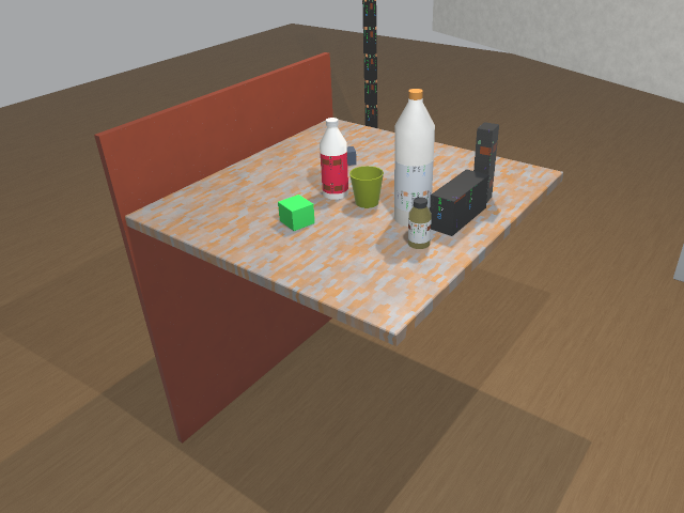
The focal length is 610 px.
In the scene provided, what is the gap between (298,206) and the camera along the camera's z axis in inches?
55.95

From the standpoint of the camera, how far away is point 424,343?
2.329 meters

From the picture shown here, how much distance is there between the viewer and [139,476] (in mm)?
1873

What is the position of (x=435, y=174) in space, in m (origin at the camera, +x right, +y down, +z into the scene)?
(0.257, -0.225, 1.663)

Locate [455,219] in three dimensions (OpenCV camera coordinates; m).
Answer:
(0.258, -0.084, 1.369)

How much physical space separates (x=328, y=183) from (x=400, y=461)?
2.983 feet

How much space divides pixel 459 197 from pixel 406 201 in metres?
0.121

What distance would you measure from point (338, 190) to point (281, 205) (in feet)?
0.594

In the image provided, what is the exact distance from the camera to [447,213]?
1.361 m

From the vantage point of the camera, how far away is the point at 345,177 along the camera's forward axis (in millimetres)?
1546

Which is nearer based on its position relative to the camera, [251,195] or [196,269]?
[251,195]

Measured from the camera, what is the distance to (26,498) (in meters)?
1.825

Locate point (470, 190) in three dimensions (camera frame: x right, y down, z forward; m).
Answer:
(0.295, -0.151, 1.385)

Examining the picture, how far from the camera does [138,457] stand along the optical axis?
193.2 centimetres

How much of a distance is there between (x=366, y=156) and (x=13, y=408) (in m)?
1.509

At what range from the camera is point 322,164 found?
60.16 inches

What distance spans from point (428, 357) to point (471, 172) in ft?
3.259

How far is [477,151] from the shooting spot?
4.745 ft

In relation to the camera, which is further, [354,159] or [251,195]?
[354,159]

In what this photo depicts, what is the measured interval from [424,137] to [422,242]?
0.746 ft
